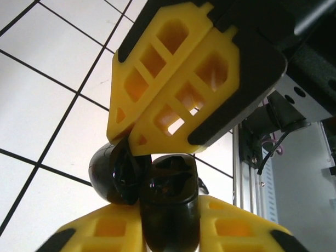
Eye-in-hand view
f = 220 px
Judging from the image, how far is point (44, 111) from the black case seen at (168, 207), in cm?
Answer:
22.6 centimeters
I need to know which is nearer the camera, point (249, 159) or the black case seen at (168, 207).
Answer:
The black case seen at (168, 207)
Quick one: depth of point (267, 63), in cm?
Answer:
6.2 centimeters
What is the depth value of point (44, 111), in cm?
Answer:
24.0 centimeters
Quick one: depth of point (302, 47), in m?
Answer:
0.082 meters
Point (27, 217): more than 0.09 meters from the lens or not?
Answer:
Yes
